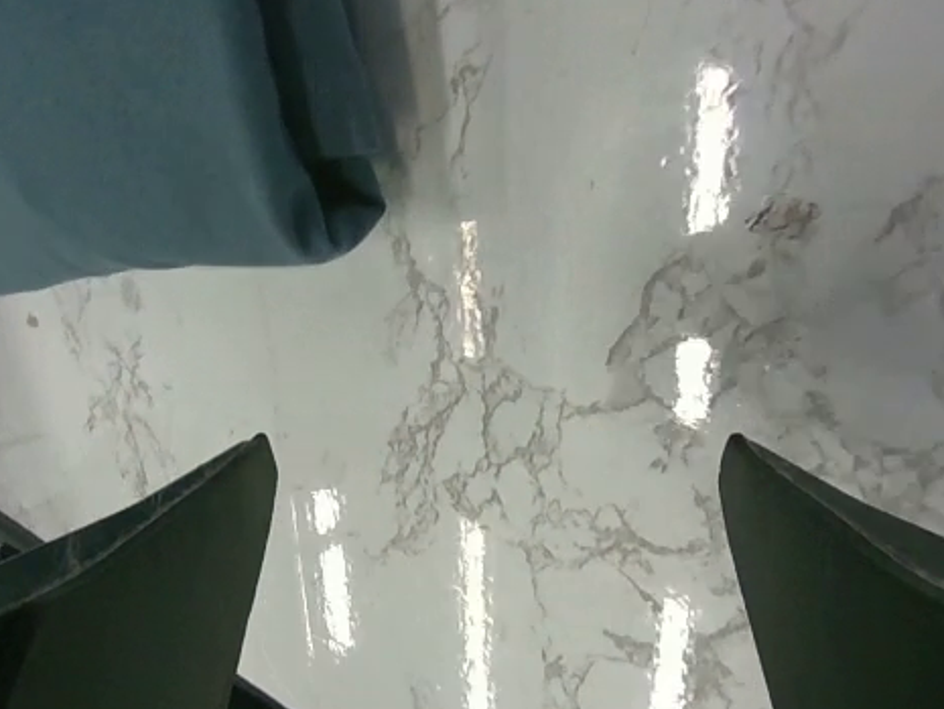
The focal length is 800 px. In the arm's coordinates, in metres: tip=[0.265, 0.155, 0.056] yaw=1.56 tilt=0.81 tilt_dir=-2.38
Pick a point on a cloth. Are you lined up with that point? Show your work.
Cloth: pixel (118, 76)
Going straight down, the gripper lands at: (615, 388)
Gap right in the image ~ -0.102 m
Gap up in the image ~ 0.070 m
Image right, in the arm's axes = (cos(yaw), sin(yaw)) = (cos(1.56), sin(1.56)) = (0.011, 1.000)
Image up, in the arm's axes = (-sin(yaw), cos(yaw)) = (-1.000, 0.011)
Move = gap right * image right + gap up * image up = -0.102 * (0.011, 1.000) + 0.070 * (-1.000, 0.011) = (-0.071, -0.101) m
New position = tip + move = (0.265, 0.155) + (-0.071, -0.101) = (0.194, 0.054) m
Distance to move = sqrt((-0.071)**2 + (-0.101)**2) = 0.123 m
Lined up (within 0.02 m)? 0.123 >= 0.02, so no
